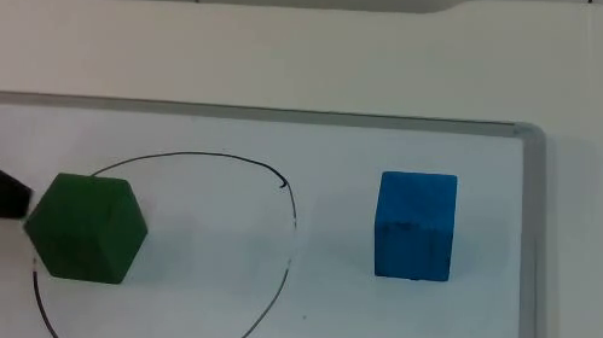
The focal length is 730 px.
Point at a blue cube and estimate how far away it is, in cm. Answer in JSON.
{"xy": [415, 226], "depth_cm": 44.4}
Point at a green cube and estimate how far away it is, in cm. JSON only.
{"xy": [85, 228], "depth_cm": 45.0}
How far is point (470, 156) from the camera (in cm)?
56.1
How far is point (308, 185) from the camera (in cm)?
54.4
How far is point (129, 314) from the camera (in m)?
0.469
